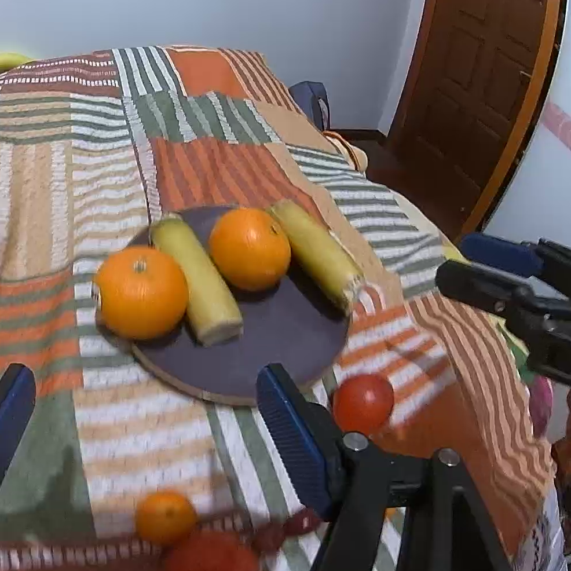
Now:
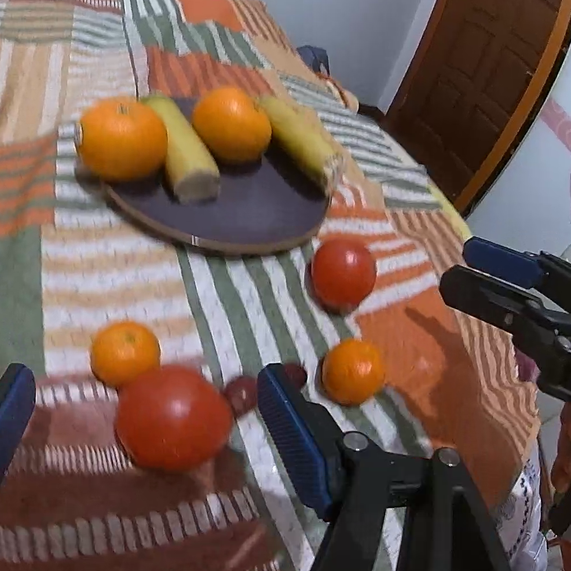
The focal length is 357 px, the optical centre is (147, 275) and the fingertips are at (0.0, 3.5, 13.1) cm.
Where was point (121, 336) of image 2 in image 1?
[161, 511]
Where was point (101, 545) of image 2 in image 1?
out of view
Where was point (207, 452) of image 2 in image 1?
out of view
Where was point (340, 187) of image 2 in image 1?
[359, 296]
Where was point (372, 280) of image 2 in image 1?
[391, 408]
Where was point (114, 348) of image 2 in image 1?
[156, 522]
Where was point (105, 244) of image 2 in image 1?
[136, 404]
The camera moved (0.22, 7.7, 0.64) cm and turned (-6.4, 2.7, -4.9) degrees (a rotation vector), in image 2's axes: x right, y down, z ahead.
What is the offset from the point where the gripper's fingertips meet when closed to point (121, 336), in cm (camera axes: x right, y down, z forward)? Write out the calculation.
In image 1: (161, 511)
Lens distortion: too large to triangulate
Estimated depth: about 16.3 cm
Right of the camera = (x - centre x) * depth / focal length = (121 - 147) * 16.3 / 357 = -1.2 cm
Down from the camera = (y - centre y) * depth / focal length = (336 - 275) * 16.3 / 357 = 2.8 cm
Offset = (right, down, depth) - fingertips = (-1.2, 2.8, 16.3) - (0.0, 3.5, 13.1) = (-1.2, -0.7, 3.2) cm
Would the fingertips close on that exact spot? no
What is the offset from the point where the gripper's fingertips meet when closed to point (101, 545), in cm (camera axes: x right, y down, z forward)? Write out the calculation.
In image 1: out of view, so can't triangulate
Estimated depth: about 11.3 cm
Right of the camera: about -1.9 cm
Down from the camera: about 11.0 cm
Offset = (right, down, depth) - fingertips = (-1.9, 11.0, 11.3) - (0.0, 3.5, 13.1) = (-1.9, 7.5, -1.8) cm
Would the fingertips close on that exact spot? no
